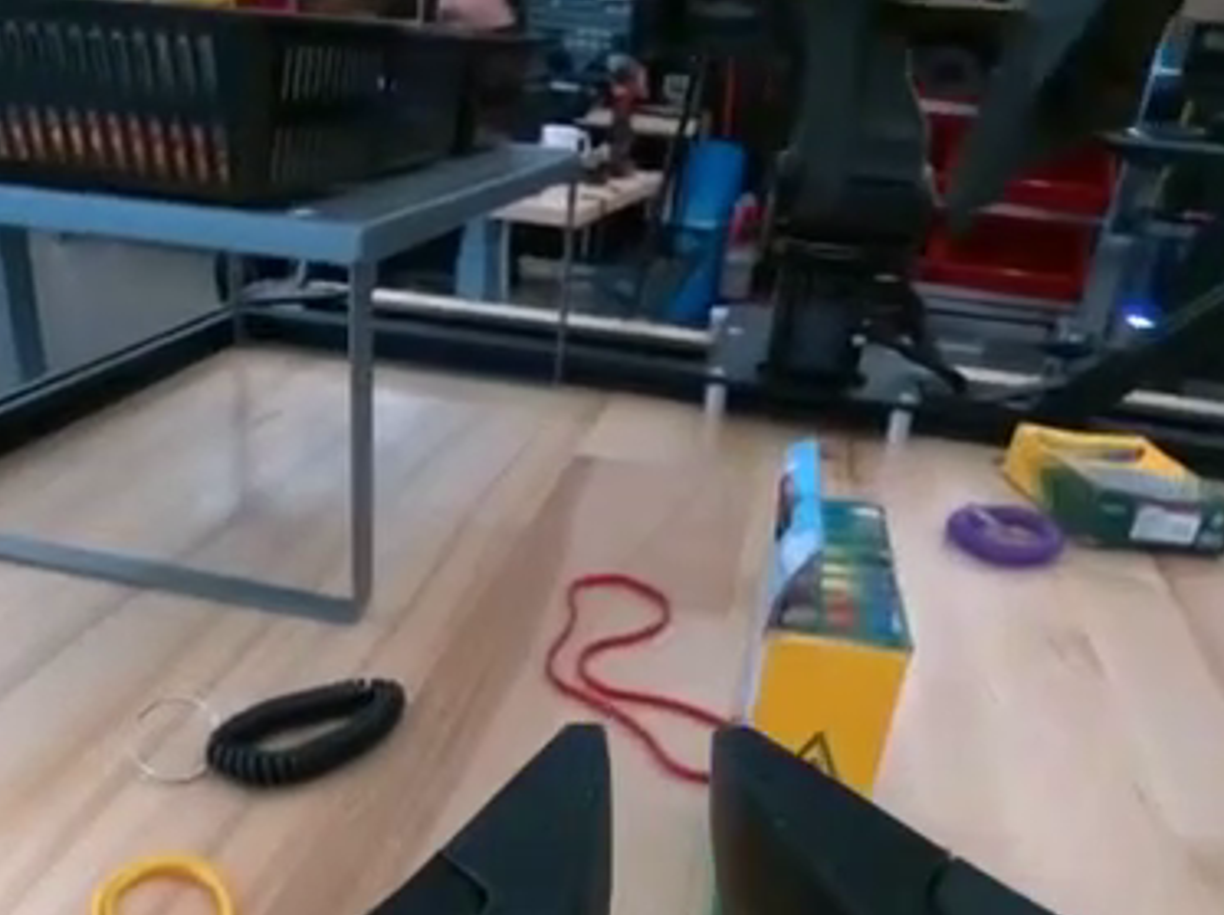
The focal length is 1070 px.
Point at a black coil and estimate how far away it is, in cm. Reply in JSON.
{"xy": [356, 703], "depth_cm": 32.5}
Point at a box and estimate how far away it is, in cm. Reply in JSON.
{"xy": [1123, 500], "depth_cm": 48.8}
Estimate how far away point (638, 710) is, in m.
0.34
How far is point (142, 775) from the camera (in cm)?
29.5
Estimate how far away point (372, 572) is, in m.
0.42
